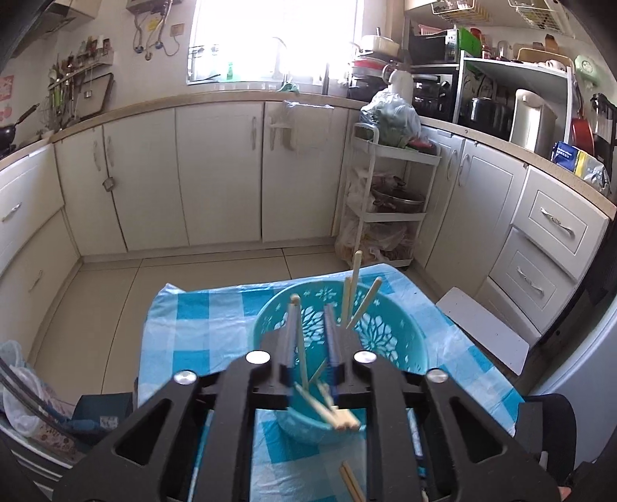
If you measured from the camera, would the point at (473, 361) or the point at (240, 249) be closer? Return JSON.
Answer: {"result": "point at (473, 361)"}
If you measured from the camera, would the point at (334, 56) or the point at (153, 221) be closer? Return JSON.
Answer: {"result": "point at (153, 221)"}
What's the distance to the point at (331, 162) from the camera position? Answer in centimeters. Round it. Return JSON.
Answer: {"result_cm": 102}
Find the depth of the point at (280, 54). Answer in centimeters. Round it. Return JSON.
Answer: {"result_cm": 109}
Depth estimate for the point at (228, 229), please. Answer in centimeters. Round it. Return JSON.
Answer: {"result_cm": 110}
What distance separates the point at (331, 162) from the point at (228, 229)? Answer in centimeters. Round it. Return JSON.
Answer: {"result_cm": 58}
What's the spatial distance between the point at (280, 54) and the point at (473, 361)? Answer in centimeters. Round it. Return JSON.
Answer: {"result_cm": 167}
